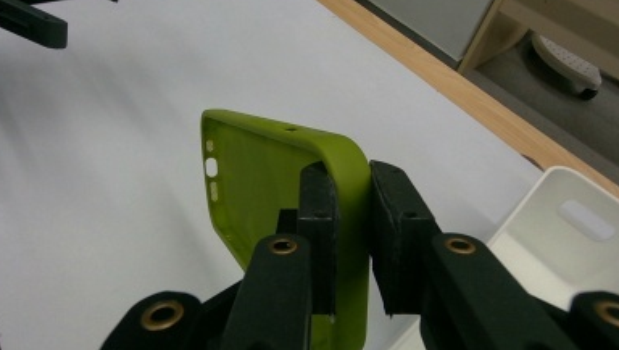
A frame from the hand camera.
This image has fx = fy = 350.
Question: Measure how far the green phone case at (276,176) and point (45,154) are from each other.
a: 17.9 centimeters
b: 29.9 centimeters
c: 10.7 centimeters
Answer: b: 29.9 centimeters

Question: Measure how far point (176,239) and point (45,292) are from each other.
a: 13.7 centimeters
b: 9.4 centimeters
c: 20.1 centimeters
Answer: b: 9.4 centimeters

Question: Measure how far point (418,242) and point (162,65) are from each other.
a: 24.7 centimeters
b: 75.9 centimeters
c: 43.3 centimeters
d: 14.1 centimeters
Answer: c: 43.3 centimeters

